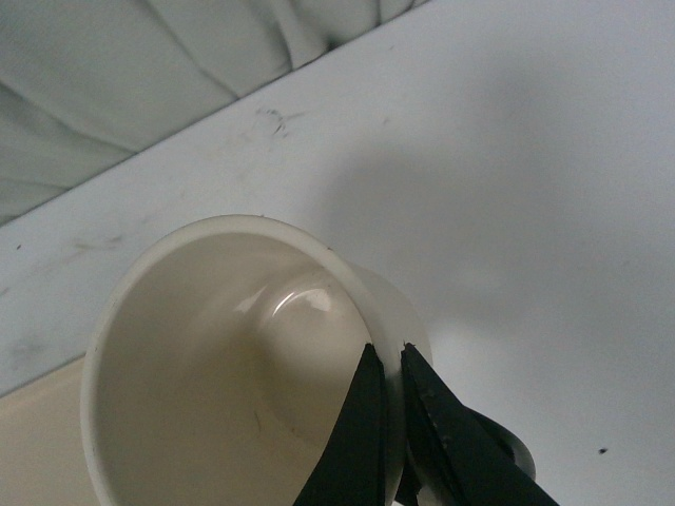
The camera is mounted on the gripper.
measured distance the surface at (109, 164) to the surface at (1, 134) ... 8.3 cm.
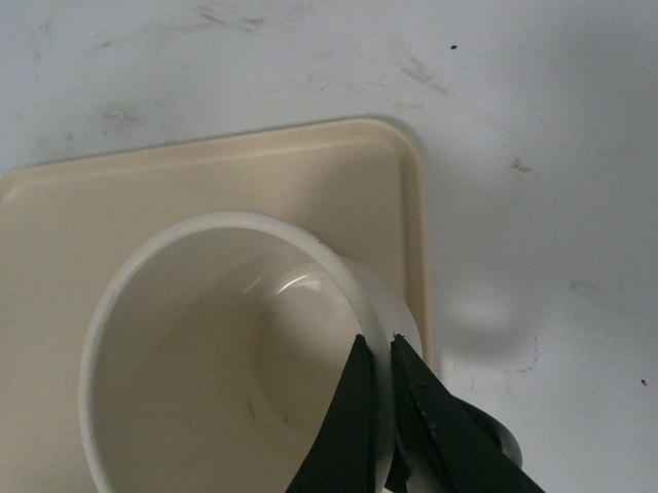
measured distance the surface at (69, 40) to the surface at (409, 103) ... 26.4 cm.
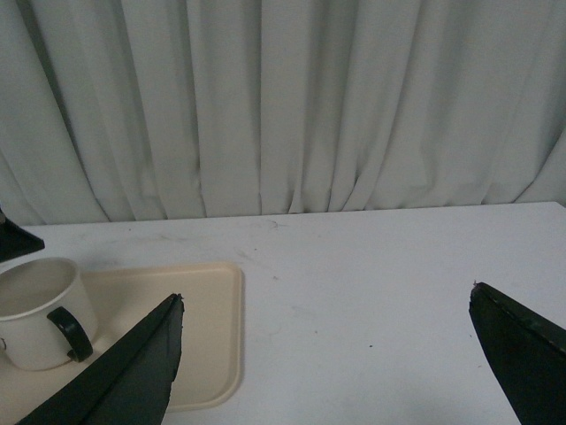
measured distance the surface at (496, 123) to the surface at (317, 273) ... 37.1 cm.
